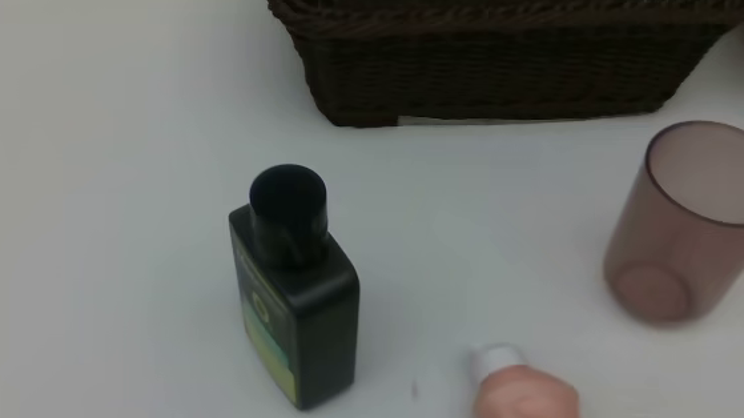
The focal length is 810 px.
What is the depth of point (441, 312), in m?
0.469
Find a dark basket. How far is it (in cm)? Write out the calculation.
Pixel: (491, 59)
Endpoints: (288, 33), (727, 33)
Size in the image = 727 - 288 = 439 px
Physical size: about 26.1 cm
Depth = focal length * physical size / size in the image = 810 * 26.1 / 439 = 48.2 cm
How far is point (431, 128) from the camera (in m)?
0.558
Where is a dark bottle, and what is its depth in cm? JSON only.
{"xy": [298, 300], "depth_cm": 34.8}
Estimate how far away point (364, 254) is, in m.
0.493
